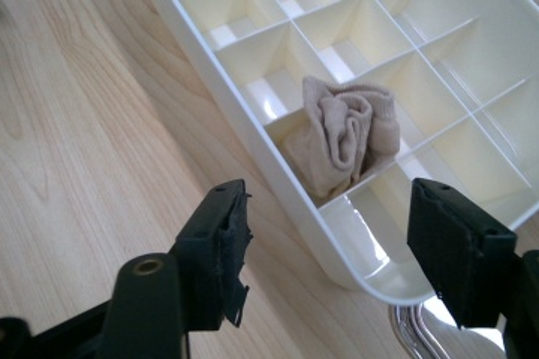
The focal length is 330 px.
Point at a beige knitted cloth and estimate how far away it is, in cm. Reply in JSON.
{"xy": [346, 144], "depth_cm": 16.2}
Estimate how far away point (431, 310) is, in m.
0.209
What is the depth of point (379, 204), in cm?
22.4
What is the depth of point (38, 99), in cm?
22.1
